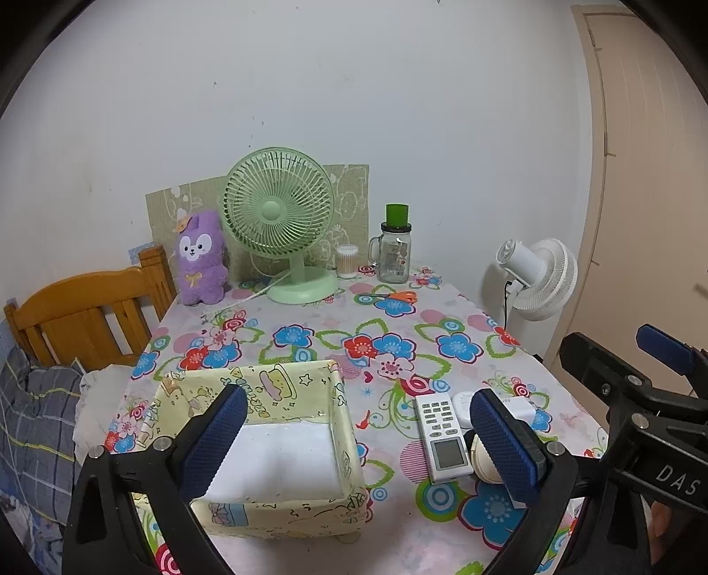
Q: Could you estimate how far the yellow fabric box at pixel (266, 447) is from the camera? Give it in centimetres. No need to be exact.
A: 27 centimeters
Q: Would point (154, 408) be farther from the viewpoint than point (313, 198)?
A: No
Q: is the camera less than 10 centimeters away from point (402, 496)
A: No
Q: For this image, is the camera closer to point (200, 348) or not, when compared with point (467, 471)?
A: No
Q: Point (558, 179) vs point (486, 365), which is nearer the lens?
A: Point (486, 365)
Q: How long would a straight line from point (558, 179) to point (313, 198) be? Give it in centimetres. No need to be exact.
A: 100 centimeters
